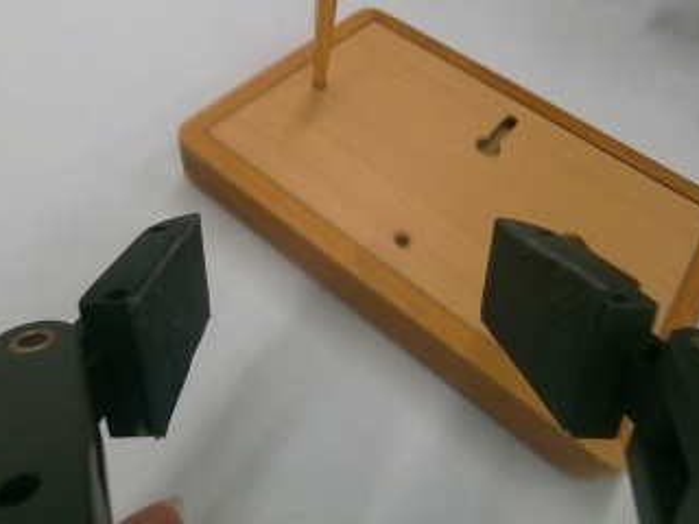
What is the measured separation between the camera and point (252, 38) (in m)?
0.228

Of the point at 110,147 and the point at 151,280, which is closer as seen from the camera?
the point at 151,280

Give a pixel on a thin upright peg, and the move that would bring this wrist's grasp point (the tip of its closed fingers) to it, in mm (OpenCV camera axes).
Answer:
(322, 42), offset (-7, -77, 68)

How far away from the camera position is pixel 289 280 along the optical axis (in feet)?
0.531

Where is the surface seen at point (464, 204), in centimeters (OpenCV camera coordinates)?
(3.8, -2.0, 16.4)

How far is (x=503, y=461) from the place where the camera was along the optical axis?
0.141 metres

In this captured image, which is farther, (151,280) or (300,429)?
(300,429)

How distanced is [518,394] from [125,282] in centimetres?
10.7

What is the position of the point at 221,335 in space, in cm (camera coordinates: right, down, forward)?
(-4.0, 2.3, 14.7)

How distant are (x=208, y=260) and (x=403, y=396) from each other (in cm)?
7.8

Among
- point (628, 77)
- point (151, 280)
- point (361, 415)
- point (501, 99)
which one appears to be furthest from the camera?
point (628, 77)

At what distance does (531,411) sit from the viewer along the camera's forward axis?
13.4 cm

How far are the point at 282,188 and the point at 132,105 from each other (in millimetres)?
88

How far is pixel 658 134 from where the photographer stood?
0.235m

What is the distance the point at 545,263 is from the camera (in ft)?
0.294

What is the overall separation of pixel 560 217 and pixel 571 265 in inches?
3.59

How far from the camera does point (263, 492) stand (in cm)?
12.6

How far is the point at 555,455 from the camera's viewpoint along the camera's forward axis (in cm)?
14.0
